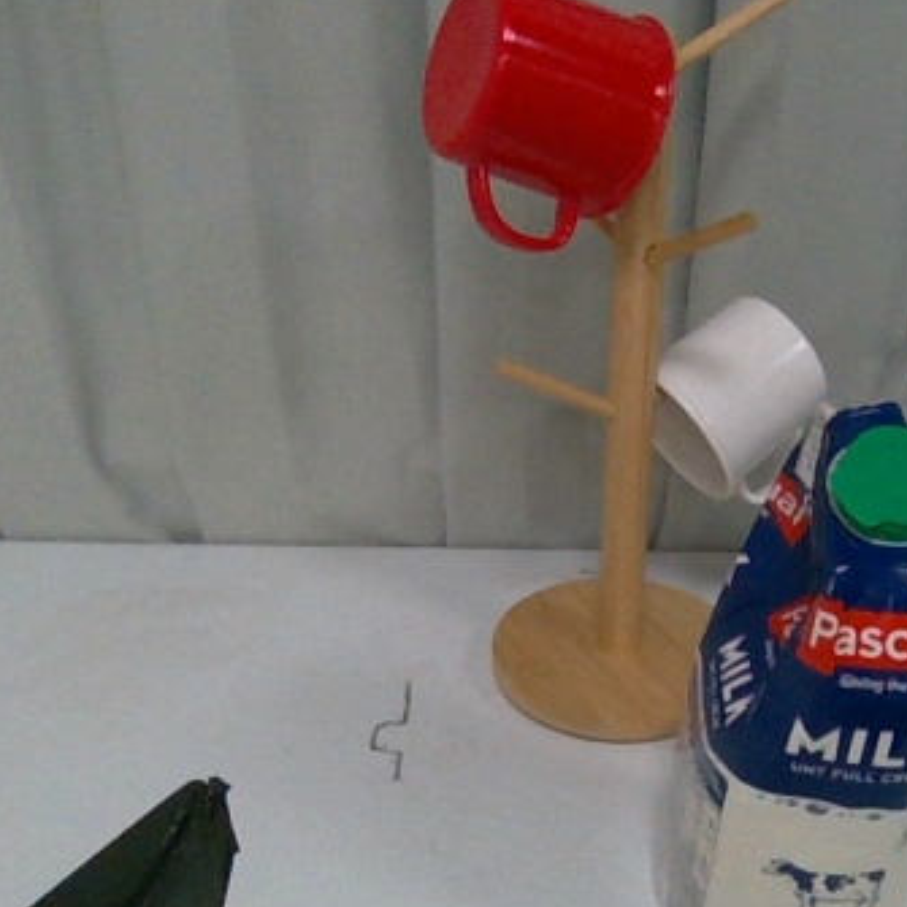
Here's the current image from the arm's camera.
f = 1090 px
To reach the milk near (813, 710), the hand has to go right.
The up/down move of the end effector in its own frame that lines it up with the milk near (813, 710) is 10.9 cm down.
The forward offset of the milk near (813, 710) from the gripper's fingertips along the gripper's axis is 15.3 cm.
